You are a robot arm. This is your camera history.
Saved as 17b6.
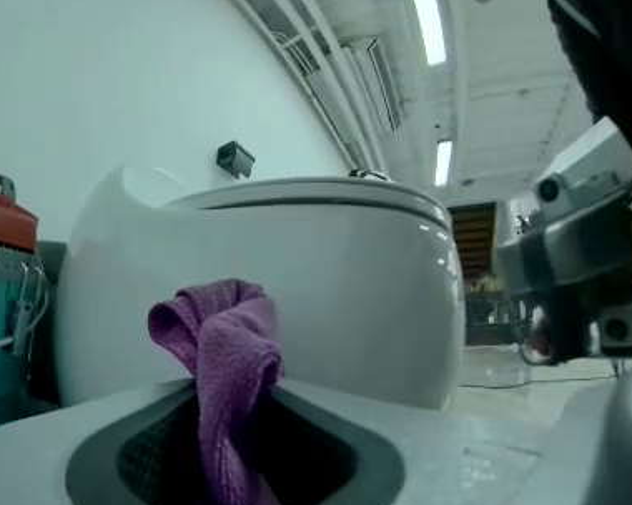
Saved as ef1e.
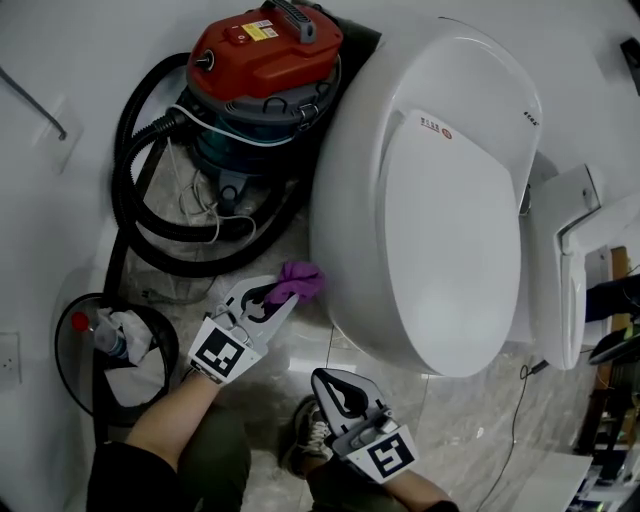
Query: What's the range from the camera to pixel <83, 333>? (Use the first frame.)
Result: That's 21.5 centimetres.
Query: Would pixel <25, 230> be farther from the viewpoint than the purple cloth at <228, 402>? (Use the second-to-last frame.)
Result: yes
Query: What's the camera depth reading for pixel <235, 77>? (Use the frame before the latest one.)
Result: Its depth is about 131.5 centimetres.
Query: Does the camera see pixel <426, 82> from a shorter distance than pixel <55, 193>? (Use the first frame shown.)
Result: no
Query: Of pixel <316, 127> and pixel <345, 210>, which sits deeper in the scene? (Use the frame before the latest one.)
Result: Pixel <316, 127> is deeper.
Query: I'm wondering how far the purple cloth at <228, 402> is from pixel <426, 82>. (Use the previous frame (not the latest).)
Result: I'd say 363.1 centimetres.
